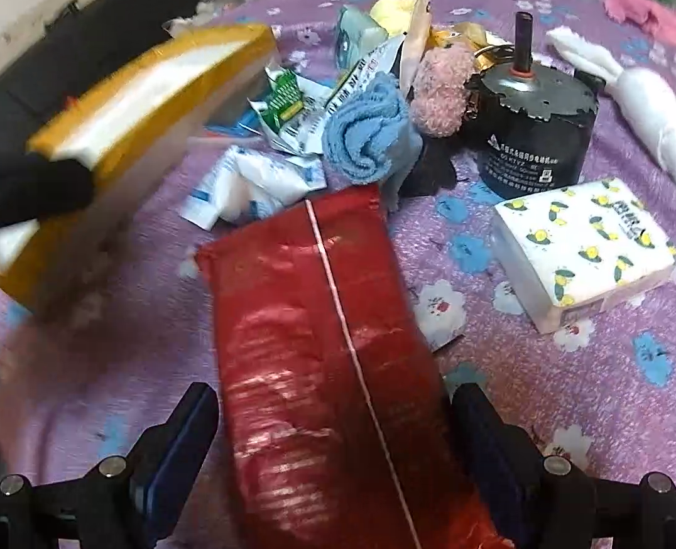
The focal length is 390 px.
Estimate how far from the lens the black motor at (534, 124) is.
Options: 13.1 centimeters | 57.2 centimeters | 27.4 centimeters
13.1 centimeters

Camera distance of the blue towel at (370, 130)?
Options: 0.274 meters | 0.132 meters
0.132 meters

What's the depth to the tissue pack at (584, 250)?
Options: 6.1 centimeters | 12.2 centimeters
12.2 centimeters

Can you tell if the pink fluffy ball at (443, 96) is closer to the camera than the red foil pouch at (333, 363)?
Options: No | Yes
No

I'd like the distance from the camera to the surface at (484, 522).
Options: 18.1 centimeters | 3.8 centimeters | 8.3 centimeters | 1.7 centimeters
8.3 centimeters

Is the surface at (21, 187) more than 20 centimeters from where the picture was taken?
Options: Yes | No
No

